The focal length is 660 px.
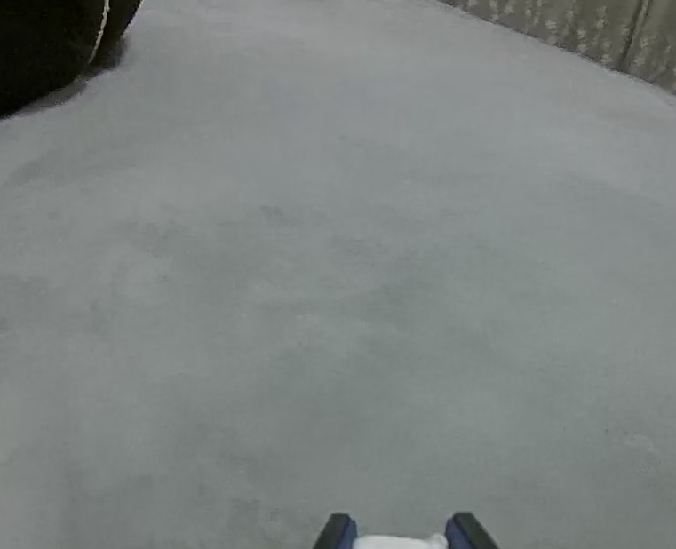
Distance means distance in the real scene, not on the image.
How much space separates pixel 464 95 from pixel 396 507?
1.922 ft

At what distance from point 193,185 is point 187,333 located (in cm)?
14.8

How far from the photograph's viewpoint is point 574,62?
1146 mm

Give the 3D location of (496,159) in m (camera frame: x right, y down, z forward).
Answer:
(0.136, -0.103, 0.559)

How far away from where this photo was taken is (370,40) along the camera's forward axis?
0.872 m

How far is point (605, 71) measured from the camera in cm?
119.2

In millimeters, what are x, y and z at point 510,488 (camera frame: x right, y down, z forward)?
(68, 84, 243)

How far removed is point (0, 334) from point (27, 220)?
0.332ft

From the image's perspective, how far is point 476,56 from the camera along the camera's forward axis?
37.23 inches

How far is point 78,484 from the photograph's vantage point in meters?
0.207

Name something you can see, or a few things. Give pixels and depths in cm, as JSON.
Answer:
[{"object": "grey bed", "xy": [397, 263], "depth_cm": 37.3}]

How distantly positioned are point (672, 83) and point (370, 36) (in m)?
1.572

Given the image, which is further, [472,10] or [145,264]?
[472,10]

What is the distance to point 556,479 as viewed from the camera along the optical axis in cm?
25.1

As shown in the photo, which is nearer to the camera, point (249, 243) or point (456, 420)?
point (456, 420)

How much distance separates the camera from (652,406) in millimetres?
306

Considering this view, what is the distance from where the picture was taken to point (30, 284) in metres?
0.295

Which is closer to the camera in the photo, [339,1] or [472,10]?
[339,1]
